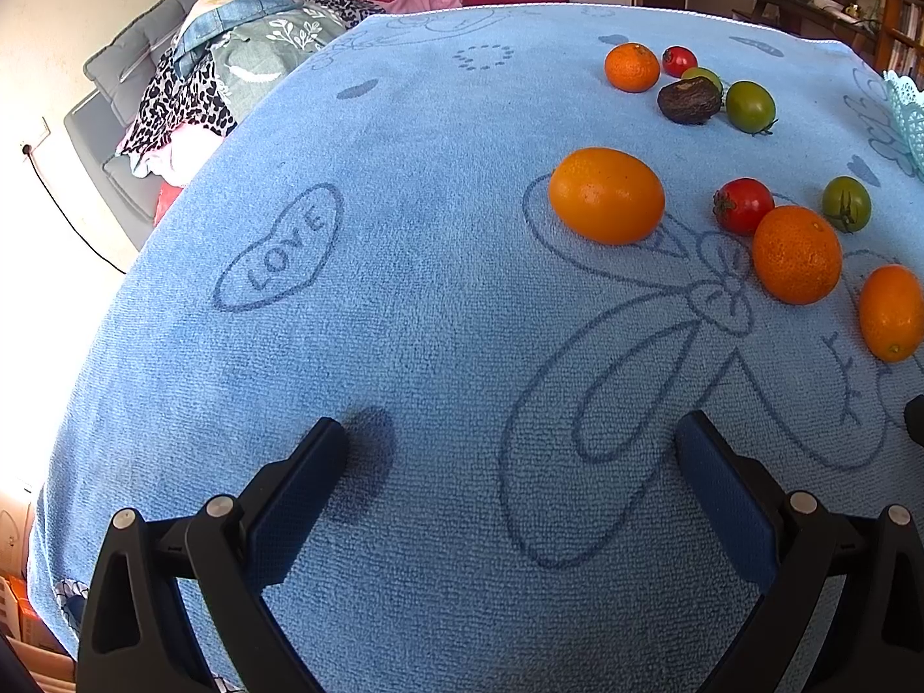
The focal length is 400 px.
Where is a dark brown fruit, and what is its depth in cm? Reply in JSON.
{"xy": [686, 102], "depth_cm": 20.0}
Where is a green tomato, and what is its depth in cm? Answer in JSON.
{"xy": [846, 199], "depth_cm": 14.3}
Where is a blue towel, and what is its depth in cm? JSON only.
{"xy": [371, 261], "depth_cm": 15.2}
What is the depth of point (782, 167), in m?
0.19
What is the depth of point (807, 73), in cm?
29.7
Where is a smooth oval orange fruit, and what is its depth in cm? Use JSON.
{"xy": [603, 193], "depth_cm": 13.4}
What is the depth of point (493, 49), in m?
0.30
